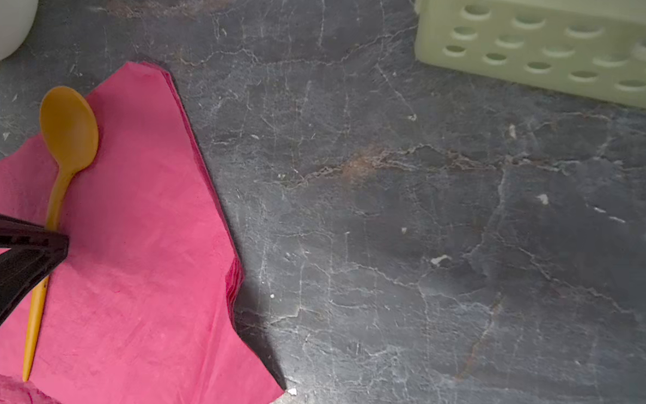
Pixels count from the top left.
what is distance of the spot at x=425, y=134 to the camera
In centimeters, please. ~18.4 cm
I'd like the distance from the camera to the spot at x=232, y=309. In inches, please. ~6.9 in
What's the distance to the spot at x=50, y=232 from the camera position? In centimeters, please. ~18.4 cm
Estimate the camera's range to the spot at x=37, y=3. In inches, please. ~8.3 in
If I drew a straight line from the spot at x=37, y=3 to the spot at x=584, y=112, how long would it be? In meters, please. ~0.297 m
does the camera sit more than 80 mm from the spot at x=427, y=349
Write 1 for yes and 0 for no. 1
